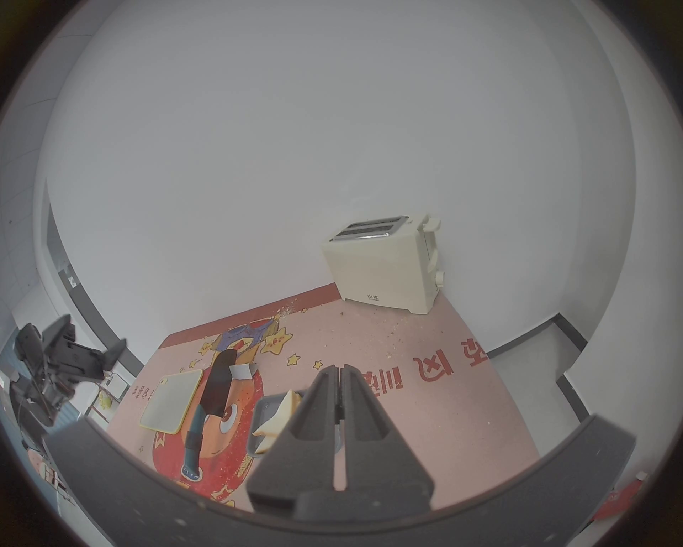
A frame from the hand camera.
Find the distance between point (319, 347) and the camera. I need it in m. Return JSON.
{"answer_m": 0.368}
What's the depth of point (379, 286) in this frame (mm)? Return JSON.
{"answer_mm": 365}
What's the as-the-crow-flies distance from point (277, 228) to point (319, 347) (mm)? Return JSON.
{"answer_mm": 334}
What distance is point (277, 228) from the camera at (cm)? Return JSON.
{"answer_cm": 49.2}
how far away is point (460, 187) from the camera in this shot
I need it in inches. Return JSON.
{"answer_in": 16.7}
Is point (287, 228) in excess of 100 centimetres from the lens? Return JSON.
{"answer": false}
